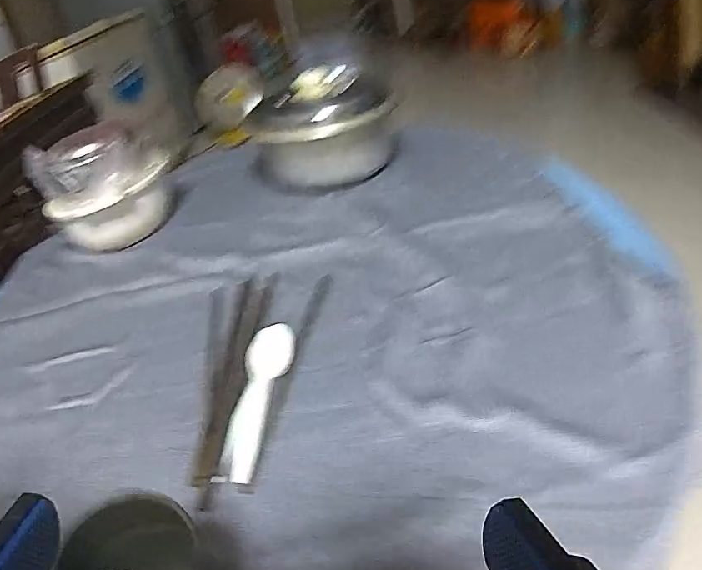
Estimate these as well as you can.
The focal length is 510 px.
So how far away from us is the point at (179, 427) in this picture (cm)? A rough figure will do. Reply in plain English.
In this image, the depth of the point at (179, 427) is roughly 39 centimeters.
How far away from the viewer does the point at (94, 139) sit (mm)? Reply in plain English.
From the viewpoint of this photo, the point at (94, 139) is 600 millimeters away.
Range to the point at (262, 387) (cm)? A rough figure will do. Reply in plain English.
The z-distance from the camera to the point at (262, 387) is 41 centimeters.
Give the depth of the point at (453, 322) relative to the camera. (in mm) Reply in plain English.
The camera sees the point at (453, 322) at a depth of 442 millimeters.
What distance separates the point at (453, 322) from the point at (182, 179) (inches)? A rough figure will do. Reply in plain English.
Measured point to point, the point at (453, 322) and the point at (182, 179) are 22 inches apart.
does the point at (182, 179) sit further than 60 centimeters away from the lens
yep
